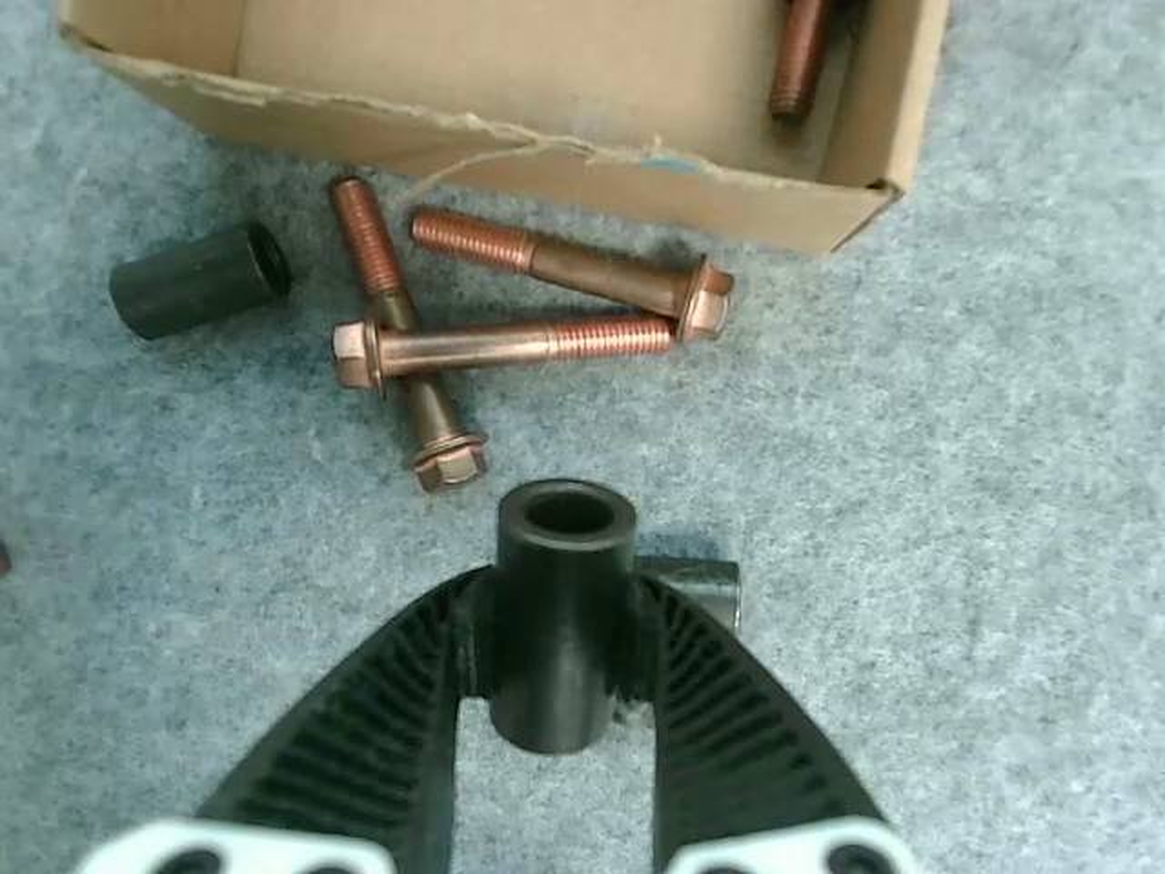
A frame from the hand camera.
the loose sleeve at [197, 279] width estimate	0.018 metres.
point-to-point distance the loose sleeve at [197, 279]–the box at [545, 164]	0.085 metres.
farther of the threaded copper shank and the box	The threaded copper shank.
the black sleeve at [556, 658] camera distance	0.110 metres.
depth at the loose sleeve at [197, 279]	0.185 metres.
